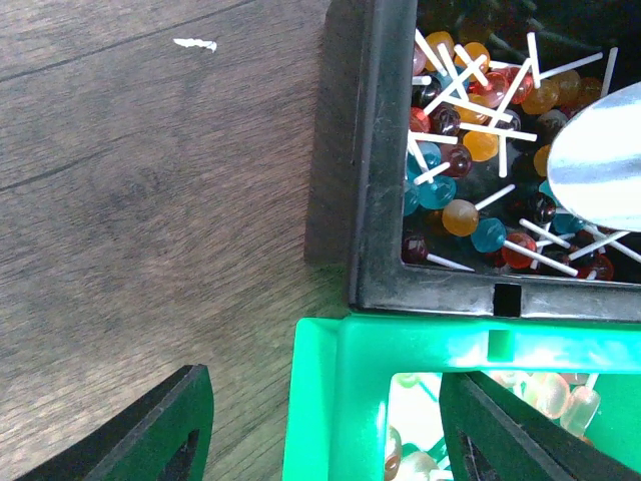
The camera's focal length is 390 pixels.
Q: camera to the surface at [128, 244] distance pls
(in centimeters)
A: Around 13.5 cm.
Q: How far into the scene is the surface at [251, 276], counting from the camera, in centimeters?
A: I'd estimate 14.7 cm.
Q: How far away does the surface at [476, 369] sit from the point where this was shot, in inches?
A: 3.4 in from the camera.
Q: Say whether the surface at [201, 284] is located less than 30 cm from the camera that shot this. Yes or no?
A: yes
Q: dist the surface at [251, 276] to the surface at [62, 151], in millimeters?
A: Estimated: 76 mm.
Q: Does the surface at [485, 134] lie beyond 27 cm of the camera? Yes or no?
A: no
